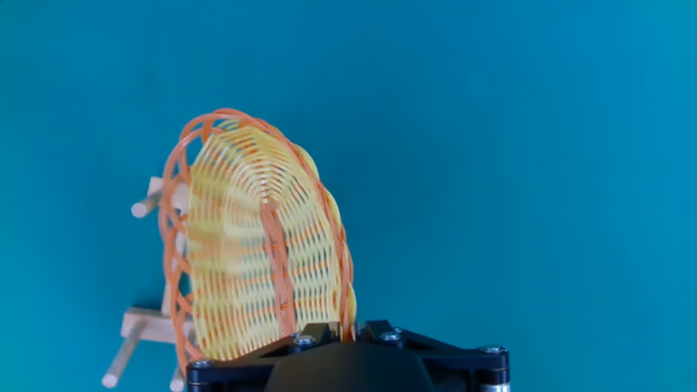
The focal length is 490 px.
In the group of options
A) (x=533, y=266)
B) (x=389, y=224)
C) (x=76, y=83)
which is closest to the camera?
(x=76, y=83)

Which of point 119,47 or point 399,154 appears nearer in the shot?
point 119,47

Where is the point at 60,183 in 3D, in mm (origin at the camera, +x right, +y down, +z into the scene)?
(-232, -15, 391)

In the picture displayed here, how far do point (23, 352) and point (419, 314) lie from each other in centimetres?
33.9

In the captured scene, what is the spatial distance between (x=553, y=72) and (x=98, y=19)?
397mm

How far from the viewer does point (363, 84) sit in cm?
43.1

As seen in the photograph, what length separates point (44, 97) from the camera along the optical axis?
0.382 m

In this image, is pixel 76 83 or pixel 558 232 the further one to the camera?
pixel 558 232

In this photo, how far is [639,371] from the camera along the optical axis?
0.530 m

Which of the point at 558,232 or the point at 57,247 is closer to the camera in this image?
the point at 57,247

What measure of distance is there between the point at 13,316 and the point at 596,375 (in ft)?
1.805

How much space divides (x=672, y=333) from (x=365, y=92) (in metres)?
0.424

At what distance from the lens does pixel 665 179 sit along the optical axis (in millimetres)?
506

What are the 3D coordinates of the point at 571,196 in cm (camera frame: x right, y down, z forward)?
(21.5, -0.6, 48.6)

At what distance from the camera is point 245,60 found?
409 mm

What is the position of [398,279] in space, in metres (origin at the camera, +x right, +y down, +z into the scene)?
(0.042, 0.071, 0.460)

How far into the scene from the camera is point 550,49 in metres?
0.463

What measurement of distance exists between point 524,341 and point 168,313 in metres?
0.340

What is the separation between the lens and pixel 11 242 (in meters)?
0.389

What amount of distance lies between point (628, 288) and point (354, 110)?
0.342 metres

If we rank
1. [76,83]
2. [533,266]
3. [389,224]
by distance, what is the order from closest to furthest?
[76,83]
[389,224]
[533,266]

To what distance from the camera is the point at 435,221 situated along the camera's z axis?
460 millimetres

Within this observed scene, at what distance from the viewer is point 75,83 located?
1.265ft
